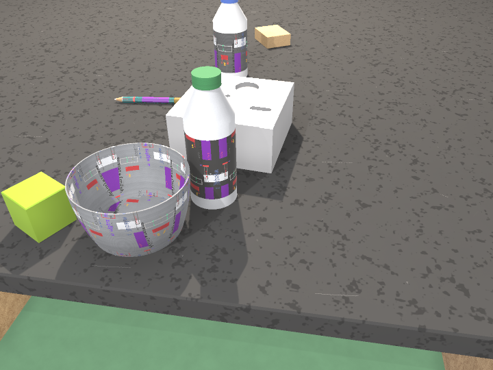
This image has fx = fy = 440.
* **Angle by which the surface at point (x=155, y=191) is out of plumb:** 18°
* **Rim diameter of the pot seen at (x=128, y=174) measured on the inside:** 12.2 centimetres
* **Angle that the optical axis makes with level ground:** 37°
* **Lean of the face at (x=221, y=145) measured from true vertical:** 0°
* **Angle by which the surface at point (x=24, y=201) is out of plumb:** 90°
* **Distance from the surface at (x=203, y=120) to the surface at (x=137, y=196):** 14.3 centimetres
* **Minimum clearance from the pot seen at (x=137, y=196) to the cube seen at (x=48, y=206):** 1.1 centimetres
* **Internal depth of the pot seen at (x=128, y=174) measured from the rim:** 6.6 centimetres
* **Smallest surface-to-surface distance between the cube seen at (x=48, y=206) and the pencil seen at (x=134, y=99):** 26.1 centimetres
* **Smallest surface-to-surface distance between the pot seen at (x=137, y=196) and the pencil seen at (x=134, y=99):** 23.5 centimetres
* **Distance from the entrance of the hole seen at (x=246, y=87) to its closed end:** 0.6 centimetres
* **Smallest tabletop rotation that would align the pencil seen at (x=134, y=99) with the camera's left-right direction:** 4°
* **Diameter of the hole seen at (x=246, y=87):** 3.4 centimetres
